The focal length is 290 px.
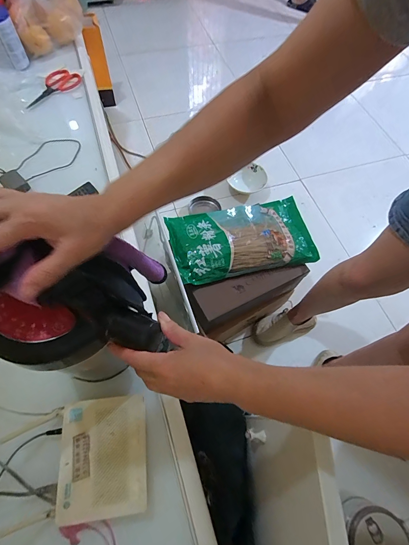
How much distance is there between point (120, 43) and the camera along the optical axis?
1.538 m

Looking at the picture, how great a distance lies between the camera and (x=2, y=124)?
69.8 centimetres

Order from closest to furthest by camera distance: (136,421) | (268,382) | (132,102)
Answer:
(268,382), (136,421), (132,102)

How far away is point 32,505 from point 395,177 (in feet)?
4.915

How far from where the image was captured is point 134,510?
1.276 feet

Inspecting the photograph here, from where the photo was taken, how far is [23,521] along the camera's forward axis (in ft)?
1.290

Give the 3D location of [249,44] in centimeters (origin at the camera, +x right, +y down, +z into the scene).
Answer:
(29.0, -147.6, 185.5)

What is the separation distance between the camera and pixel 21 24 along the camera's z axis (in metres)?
0.794

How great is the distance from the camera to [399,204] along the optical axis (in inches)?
18.51

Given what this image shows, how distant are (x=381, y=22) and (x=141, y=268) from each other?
11.64 inches

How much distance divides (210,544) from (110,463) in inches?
6.92

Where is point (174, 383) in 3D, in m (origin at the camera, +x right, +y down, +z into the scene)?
(-0.029, 0.107, 0.279)

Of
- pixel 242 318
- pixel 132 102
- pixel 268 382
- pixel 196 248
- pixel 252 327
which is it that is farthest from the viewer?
pixel 132 102

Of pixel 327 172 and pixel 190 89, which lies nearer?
pixel 327 172

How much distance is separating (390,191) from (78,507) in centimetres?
138.3

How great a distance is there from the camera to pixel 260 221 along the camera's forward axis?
0.792 metres

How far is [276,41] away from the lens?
1.822 meters

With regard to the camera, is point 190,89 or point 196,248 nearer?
point 196,248

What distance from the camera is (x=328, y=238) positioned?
1.075 meters

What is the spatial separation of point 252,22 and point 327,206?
4.943ft

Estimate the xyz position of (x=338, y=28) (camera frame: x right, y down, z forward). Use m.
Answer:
(0.102, -0.185, 0.218)

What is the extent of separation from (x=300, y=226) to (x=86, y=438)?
68.1 cm
